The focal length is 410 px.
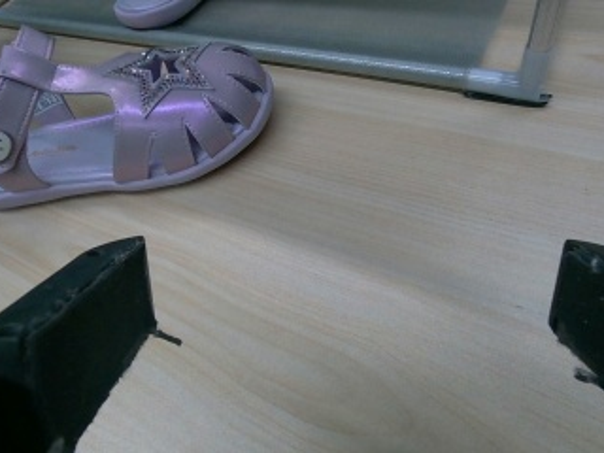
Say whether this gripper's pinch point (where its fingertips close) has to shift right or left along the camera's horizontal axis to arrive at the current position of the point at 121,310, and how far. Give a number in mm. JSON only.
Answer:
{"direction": "left", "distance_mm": 46}

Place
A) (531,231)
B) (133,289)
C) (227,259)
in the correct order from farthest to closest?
(227,259)
(531,231)
(133,289)

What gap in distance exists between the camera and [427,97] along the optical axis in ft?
0.689

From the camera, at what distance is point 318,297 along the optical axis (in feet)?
0.535

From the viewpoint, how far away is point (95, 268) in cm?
7.4

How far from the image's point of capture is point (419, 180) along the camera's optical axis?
183mm

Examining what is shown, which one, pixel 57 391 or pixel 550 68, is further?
pixel 550 68

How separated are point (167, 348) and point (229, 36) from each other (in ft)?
0.660

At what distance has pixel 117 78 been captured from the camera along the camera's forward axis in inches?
7.49

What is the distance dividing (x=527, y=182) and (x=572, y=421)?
9.3 cm

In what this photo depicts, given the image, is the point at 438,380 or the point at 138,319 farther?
the point at 438,380

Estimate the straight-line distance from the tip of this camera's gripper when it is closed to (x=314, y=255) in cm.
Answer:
6.2

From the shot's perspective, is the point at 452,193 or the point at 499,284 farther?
the point at 452,193

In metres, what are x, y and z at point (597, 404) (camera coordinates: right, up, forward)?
(0.091, -0.055, 0.123)

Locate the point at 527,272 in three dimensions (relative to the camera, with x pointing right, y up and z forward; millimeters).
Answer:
(84, -17, 150)

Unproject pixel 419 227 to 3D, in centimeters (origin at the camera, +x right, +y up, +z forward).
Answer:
(4.9, 0.0, 17.0)

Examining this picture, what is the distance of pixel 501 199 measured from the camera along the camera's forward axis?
169mm

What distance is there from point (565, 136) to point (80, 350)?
0.199 metres

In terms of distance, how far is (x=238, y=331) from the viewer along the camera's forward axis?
0.532 feet

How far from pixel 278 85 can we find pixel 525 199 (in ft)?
0.485

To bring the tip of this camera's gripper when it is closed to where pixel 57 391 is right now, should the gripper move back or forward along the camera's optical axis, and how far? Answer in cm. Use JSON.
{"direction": "back", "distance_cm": 5.1}

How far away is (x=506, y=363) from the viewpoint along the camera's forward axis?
0.443ft

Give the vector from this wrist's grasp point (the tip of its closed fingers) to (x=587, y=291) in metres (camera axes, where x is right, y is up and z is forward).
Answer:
(0.043, -0.006, -0.035)

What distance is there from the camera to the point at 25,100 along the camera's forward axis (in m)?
0.185

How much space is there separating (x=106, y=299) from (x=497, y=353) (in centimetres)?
12.3

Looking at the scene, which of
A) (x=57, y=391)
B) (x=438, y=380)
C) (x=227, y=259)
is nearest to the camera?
(x=57, y=391)

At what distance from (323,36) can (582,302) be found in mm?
222
